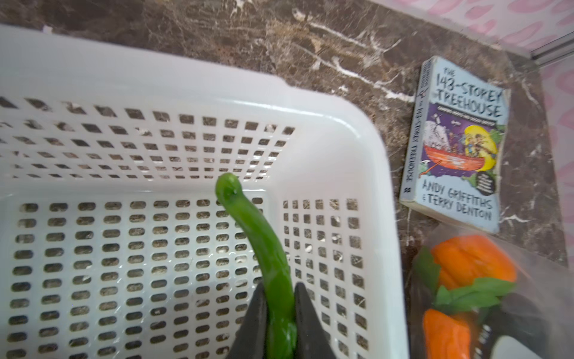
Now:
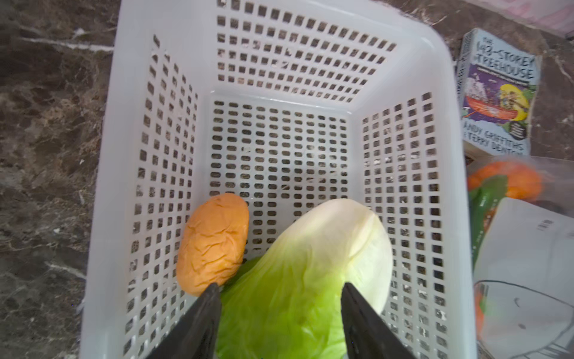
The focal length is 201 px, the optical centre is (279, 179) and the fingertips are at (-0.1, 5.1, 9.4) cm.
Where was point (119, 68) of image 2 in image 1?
out of view
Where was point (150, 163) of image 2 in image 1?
out of view
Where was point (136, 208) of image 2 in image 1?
out of view
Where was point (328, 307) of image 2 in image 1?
out of view
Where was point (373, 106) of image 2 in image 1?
[290, 192]
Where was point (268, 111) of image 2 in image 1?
[127, 207]
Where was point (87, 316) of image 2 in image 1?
out of view
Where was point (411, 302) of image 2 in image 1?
out of view
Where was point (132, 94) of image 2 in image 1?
out of view
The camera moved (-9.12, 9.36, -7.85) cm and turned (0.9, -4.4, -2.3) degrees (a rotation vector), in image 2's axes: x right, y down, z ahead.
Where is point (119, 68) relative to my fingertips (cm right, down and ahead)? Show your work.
In image 1: out of view, so can't triangulate
Depth ~ 11.1 cm
Right of the camera ~ -8.8 cm
Down from the camera ~ -5.7 cm
Offset = (right, down, depth) - fingertips = (-8.8, -5.7, 11.1) - (-0.1, 5.1, 9.4) = (-8.7, -10.8, 1.7) cm
Would closing now pinch that exact spot? no
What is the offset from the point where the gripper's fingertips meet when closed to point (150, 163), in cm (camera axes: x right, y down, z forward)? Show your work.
In image 1: out of view, so can't triangulate
Depth ~ 13.5 cm
Right of the camera = (x - centre x) * depth / focal length = (150 - 279) * 13.5 / 201 = -8.7 cm
Down from the camera = (y - centre y) * depth / focal length = (163 - 179) * 13.5 / 201 = -1.1 cm
Offset = (right, down, depth) - fingertips = (-8.7, -1.1, 13.5) - (-0.1, 5.1, 9.4) = (-8.6, -6.2, 4.1) cm
Would closing now pinch that exact spot? no
